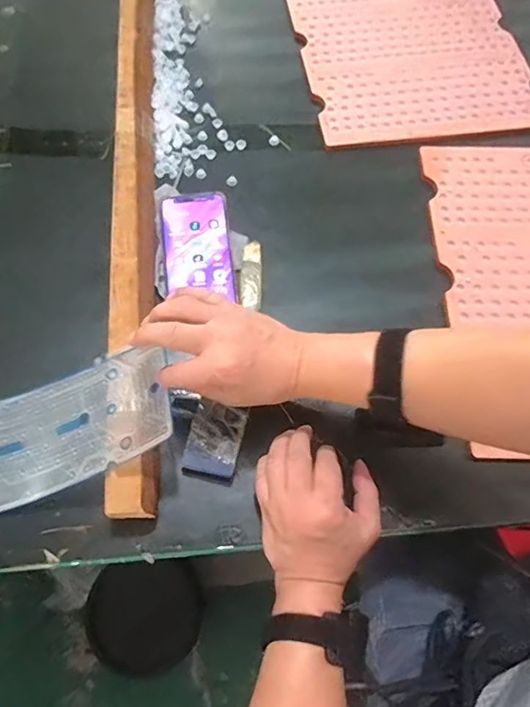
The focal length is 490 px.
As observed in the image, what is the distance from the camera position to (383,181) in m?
0.601

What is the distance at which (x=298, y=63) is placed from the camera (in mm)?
685

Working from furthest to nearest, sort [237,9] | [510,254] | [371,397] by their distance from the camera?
[237,9], [510,254], [371,397]

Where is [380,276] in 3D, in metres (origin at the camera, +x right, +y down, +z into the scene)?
(0.126, -0.084, 0.567)

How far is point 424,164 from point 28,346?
50.3cm

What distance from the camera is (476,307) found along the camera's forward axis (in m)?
0.543

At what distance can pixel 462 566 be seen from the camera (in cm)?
49.4

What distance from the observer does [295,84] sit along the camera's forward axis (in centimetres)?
67.6

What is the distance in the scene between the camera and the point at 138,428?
0.404 m

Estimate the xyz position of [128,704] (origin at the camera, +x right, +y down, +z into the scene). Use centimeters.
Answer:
(-29.6, 75.9, 100.3)

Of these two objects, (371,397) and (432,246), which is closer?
(371,397)

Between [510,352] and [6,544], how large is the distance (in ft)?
1.392

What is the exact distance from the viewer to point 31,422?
444 mm

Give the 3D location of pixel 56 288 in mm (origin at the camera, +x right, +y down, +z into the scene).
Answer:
(-232, -70, 524)

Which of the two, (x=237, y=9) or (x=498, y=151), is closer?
(x=498, y=151)

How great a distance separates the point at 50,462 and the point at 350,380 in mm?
270

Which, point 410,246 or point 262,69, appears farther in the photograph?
point 262,69

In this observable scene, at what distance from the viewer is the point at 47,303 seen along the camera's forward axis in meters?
0.516

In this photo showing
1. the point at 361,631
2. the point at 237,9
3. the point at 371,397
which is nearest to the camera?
the point at 371,397

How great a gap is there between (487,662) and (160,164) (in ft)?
1.937

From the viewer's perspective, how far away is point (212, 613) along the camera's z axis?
3.458ft

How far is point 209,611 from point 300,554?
78.9cm

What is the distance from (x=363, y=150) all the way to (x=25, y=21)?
518mm
